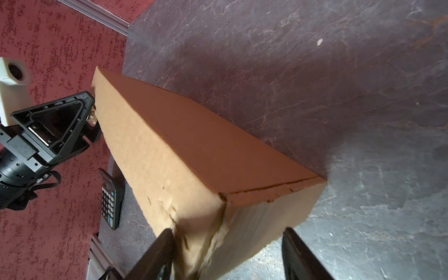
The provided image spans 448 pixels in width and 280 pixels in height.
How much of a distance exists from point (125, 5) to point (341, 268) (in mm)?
832

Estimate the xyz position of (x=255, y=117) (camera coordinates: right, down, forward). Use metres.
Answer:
(0.045, -0.030, 0.263)

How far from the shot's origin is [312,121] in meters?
0.210

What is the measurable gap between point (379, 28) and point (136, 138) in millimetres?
247

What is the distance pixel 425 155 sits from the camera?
14.9 cm

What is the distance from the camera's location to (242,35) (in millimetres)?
296

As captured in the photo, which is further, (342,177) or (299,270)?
(342,177)

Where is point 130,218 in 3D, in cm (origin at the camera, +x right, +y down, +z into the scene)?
(-24.2, 19.0, 48.2)

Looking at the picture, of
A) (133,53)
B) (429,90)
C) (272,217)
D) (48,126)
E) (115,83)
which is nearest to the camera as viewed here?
(272,217)

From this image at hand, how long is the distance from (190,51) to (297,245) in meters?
0.397

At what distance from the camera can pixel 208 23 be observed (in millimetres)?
357

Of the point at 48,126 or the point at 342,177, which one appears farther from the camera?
the point at 48,126

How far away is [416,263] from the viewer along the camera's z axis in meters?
0.147

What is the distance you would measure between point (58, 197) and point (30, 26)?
1.604ft

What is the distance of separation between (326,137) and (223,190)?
162 millimetres

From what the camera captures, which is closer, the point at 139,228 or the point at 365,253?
the point at 365,253

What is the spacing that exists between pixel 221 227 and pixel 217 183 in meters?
0.018

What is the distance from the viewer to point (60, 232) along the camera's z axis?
0.599 m

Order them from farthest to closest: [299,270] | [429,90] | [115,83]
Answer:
1. [115,83]
2. [429,90]
3. [299,270]

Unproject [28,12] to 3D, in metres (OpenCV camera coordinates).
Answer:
(-0.572, -0.350, 0.530)

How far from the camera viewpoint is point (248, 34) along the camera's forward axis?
287 millimetres

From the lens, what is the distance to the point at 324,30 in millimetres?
211

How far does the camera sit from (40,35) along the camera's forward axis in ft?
1.802
